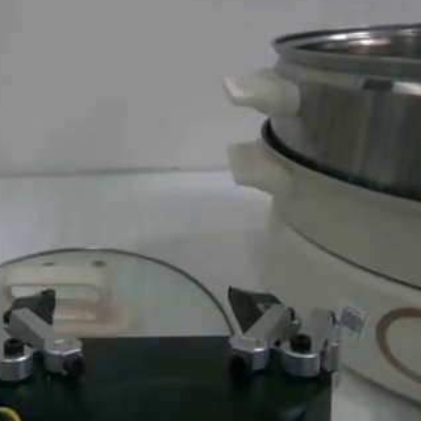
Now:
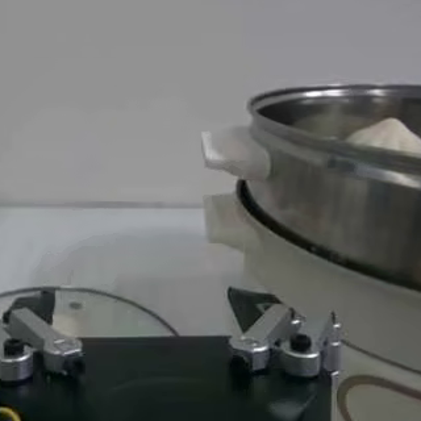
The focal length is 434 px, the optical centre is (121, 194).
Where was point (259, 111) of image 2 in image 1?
[285, 47]
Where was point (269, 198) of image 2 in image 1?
[299, 133]
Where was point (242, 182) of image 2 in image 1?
[268, 126]
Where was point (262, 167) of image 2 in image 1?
[291, 101]
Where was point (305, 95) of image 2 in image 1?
[331, 38]
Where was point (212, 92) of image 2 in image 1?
[227, 50]
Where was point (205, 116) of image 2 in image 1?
[221, 75]
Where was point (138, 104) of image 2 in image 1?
[152, 66]
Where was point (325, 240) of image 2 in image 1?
[362, 168]
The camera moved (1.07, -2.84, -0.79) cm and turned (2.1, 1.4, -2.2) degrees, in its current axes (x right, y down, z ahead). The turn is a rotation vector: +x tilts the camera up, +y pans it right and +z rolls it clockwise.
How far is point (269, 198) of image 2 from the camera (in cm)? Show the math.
Same point in image 1: (299, 133)
Lens distortion: small
Without the rotation = (299, 133) rotated by (-2.1, -1.4, 2.2) degrees = (288, 156)
Parallax in y = 156 - 198 = -42 px
Pixels from centre = 156 - 194 = -38 px
Depth = (focal length · move down - pixels from centre · move ahead) / parallax = (434 · (-2.84) - (-38) · (-0.79)) / (-42) = (-1232.56 - 30.02) / (-42) = -1262.58 / (-42) = 30.1 cm
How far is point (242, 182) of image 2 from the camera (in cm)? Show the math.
Same point in image 1: (268, 126)
Lens distortion: small
Without the rotation = (268, 126) rotated by (-2.1, -1.4, 2.2) degrees = (258, 148)
Parallax in y = 148 - 182 = -34 px
Pixels from centre = 148 - 194 = -46 px
Depth = (focal length · move down - pixels from centre · move ahead) / parallax = (434 · (-2.84) - (-46) · (-0.79)) / (-34) = (-1232.56 - 36.34) / (-34) = -1268.9 / (-34) = 37.3 cm
